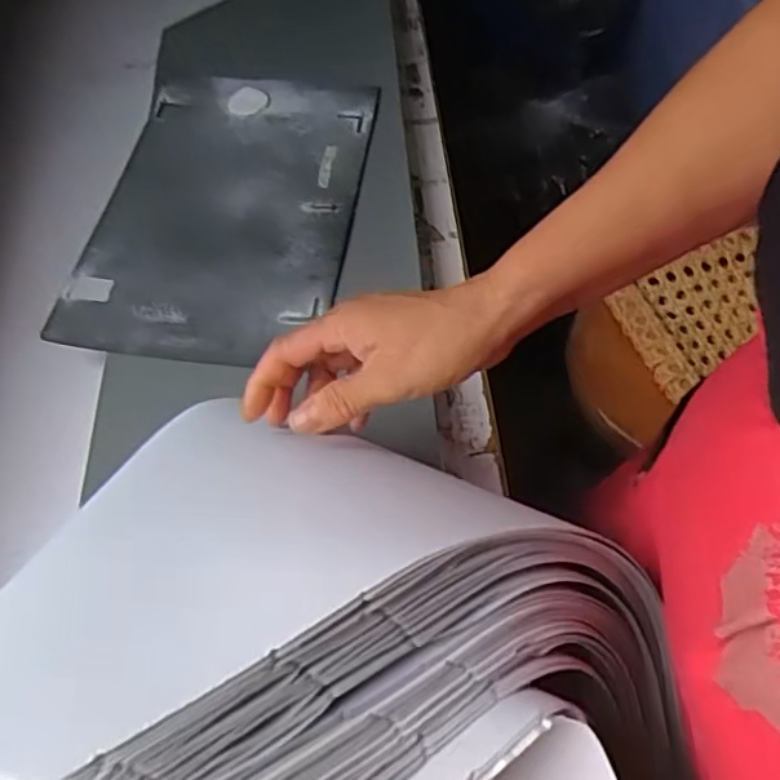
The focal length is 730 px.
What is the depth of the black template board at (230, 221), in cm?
66.7
